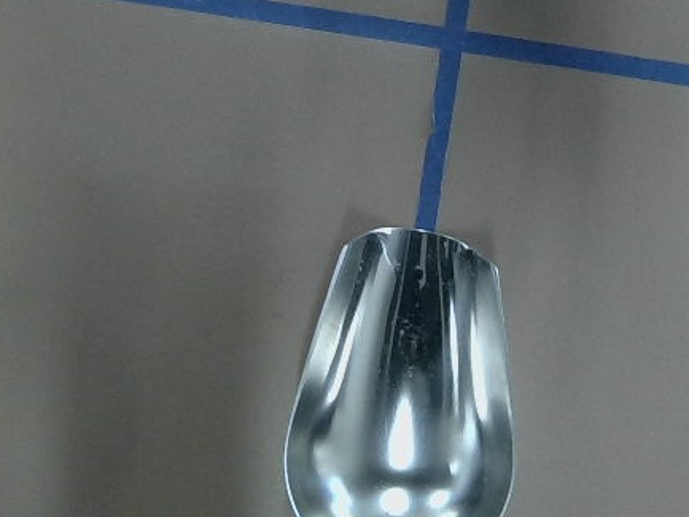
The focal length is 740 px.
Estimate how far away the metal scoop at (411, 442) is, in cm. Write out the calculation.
Real size ≈ 9.8 cm
Edges: (287, 442), (511, 442)
Size in pixels = 511 − 287 = 224 px
Depth = focal length × real size / size in pixels = 740 × 9.8 / 224 = 32.4 cm
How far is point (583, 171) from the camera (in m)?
0.35
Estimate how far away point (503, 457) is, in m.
0.32
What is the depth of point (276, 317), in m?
0.34
